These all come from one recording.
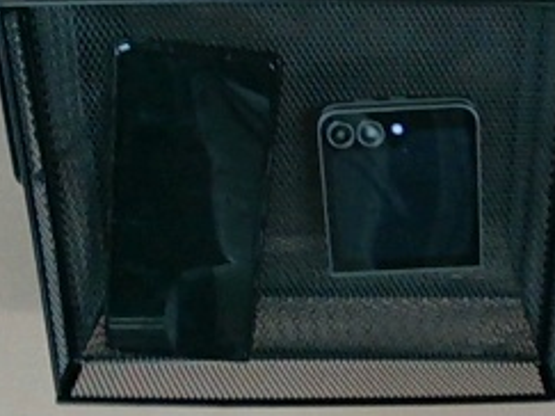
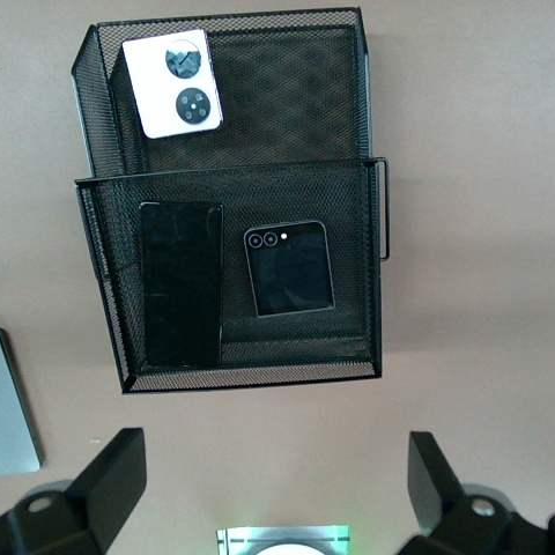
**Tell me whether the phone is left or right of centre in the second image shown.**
left

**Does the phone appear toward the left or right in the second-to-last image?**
right

